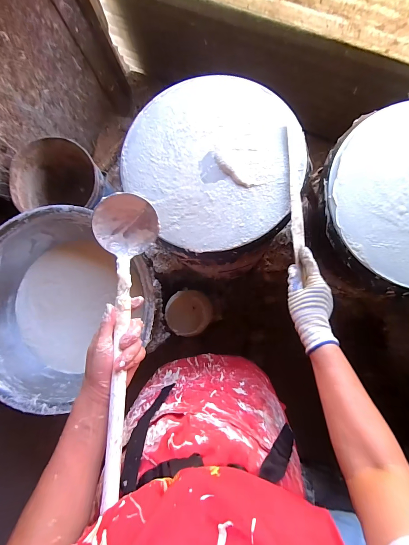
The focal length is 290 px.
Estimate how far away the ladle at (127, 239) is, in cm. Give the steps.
Edge pixels: (117, 192), (117, 501)
Physical span: about 42.2 cm
Apparent span = 501 - 192 = 309 px
Distance = focal length * physical span / apparent span = 290 * 42.2 / 309 = 39.6 cm
